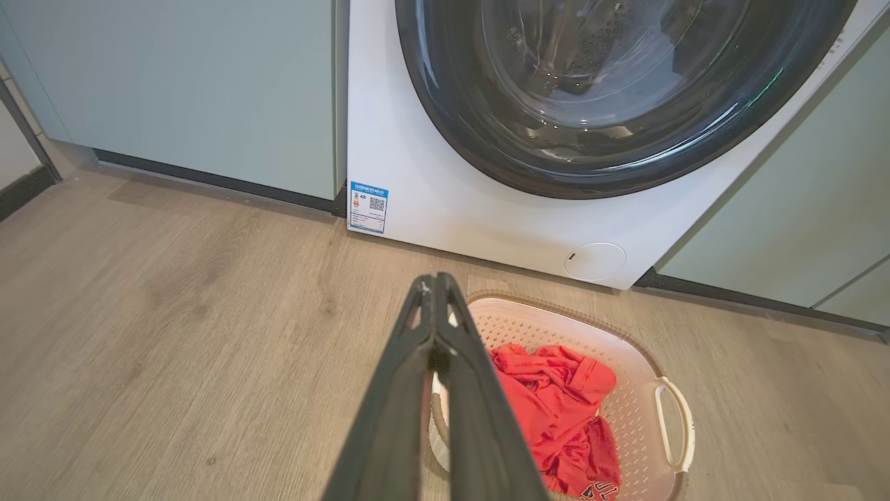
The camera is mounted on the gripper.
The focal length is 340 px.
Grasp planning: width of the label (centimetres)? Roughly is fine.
7

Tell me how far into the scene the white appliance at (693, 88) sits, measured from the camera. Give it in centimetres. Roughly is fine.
42

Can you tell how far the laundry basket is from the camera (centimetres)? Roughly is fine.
50

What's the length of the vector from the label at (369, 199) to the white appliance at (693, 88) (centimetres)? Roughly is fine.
50

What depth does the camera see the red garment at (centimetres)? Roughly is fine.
48

